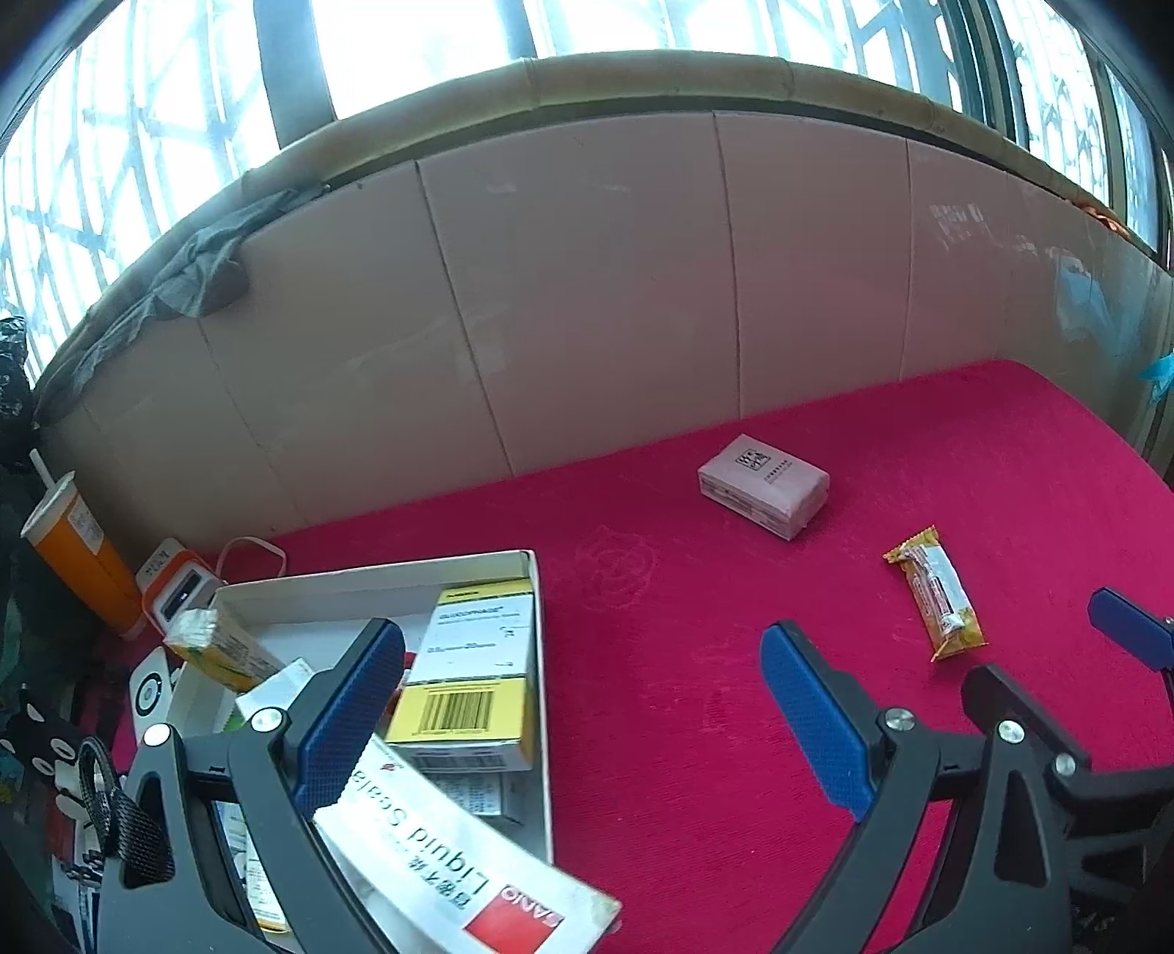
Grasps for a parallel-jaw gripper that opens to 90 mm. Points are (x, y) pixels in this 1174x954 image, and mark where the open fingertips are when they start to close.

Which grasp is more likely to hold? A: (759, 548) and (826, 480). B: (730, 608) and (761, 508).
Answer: A

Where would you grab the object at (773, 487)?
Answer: [[690, 495], [826, 520]]

